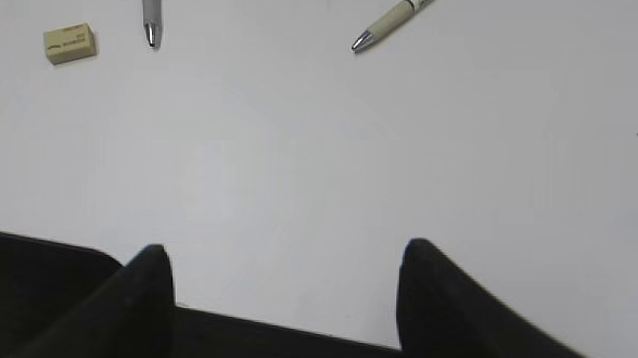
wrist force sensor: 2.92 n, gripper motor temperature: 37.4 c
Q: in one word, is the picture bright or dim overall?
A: bright
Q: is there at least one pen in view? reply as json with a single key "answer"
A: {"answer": "yes"}
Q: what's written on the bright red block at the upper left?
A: it's tan, not red
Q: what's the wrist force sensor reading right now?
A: the wrist force sensor reads 2.92 n.
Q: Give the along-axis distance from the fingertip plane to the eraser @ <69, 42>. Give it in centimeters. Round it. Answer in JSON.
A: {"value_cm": 29}
